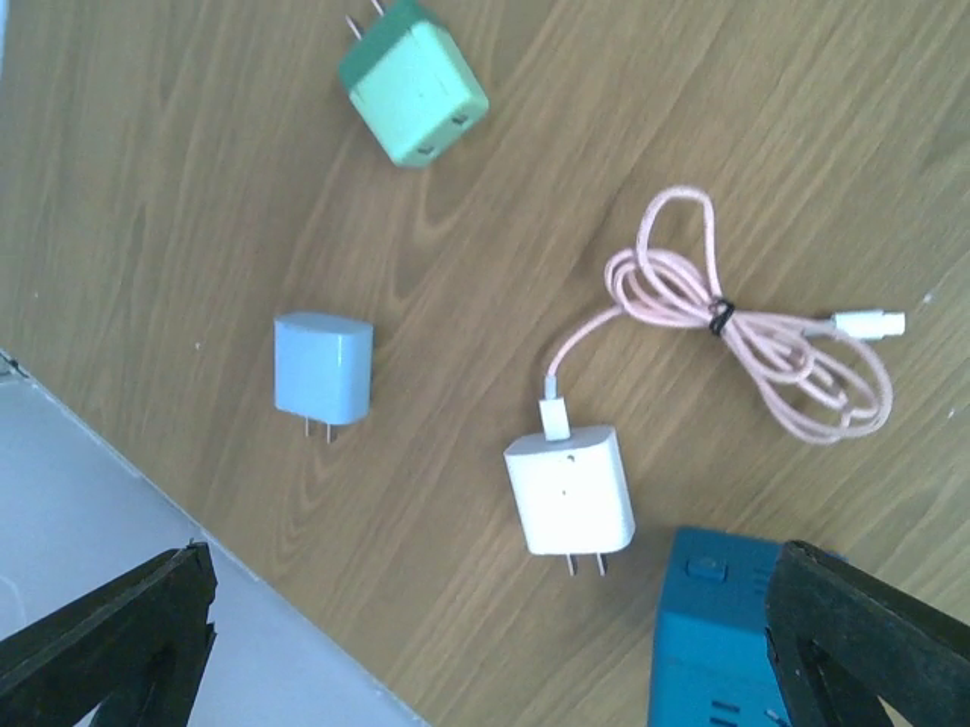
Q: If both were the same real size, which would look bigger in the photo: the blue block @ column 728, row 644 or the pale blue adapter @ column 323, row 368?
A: the blue block
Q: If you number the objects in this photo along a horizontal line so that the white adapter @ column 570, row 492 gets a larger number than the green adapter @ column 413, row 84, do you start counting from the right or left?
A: left
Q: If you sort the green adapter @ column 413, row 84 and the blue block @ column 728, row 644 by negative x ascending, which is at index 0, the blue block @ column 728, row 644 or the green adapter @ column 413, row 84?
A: the blue block
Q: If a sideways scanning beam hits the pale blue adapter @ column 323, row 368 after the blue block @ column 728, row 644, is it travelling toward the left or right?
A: left
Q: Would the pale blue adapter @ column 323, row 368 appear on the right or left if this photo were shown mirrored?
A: right
